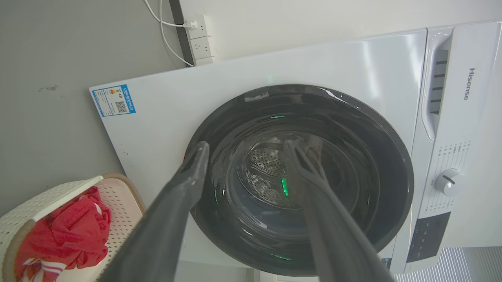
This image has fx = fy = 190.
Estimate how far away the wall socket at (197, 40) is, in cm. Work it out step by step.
Actual span ≈ 13.2 cm
Edges: (189, 42), (212, 37)
Span in pixels = sqrt((212 - 189)^2 + (42 - 37)^2) = 24 px
Distance from the camera = focal length * actual span / span in pixels = 190 * 13.2 / 24 = 104.5 cm
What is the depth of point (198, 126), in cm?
44.6
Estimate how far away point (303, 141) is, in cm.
42.3
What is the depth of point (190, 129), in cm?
45.4
